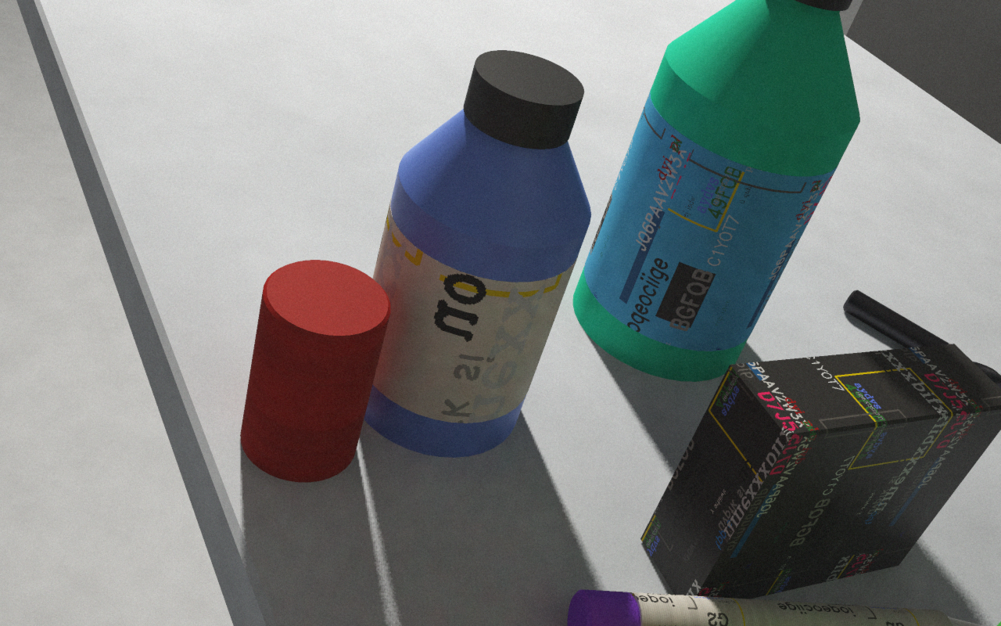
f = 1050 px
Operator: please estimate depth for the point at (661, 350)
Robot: 375 mm
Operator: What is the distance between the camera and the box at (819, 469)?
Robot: 272 mm
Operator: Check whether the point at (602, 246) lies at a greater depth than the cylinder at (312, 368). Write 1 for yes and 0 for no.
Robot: 1
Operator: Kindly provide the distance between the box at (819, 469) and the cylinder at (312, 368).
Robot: 134 mm
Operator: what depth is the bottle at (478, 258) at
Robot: 277 mm
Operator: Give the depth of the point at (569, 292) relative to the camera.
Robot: 410 mm
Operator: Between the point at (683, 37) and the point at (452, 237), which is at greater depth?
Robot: the point at (683, 37)
